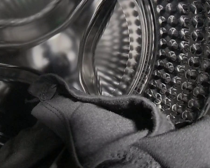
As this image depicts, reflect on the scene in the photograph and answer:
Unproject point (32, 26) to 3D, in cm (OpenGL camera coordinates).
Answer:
(-11.2, 9.1, -15.6)

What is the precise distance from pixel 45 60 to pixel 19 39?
5.5 cm

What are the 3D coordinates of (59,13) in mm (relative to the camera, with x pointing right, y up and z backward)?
(-73, 118, -171)

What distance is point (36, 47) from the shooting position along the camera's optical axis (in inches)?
6.57

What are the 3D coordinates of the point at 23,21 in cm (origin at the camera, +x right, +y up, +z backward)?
(-12.6, 9.9, -14.7)

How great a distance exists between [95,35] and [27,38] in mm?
127

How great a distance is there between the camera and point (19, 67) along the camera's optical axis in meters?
0.164

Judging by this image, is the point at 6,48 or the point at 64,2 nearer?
the point at 6,48

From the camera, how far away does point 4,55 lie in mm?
148

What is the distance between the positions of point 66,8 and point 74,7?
0.052 feet

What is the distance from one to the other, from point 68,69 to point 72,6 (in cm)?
11.5

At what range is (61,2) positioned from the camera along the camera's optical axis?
16.8cm

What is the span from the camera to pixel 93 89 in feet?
0.861

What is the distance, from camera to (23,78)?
170mm

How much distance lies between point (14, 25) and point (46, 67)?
90 millimetres

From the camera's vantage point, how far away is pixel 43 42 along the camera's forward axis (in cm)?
17.0

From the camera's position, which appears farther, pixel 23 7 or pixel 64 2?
pixel 64 2

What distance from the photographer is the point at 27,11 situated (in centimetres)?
14.5

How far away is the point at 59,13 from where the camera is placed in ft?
0.560
